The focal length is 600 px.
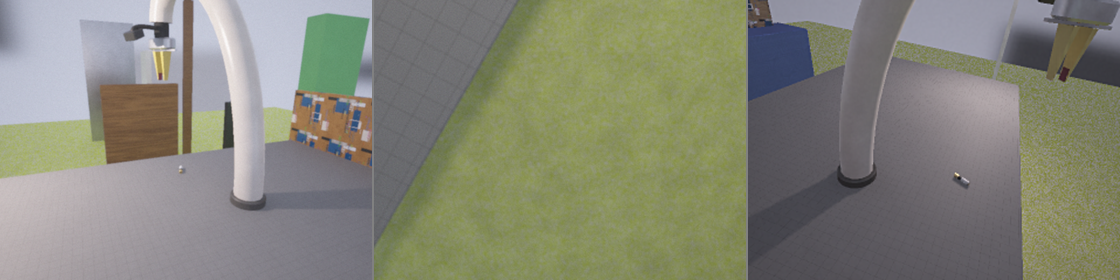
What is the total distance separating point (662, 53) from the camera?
46.22 inches

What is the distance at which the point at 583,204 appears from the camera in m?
1.288

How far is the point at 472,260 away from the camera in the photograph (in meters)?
1.309

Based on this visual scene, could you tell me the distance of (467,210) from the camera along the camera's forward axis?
1.255 metres

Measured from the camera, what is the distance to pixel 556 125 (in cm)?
120.4
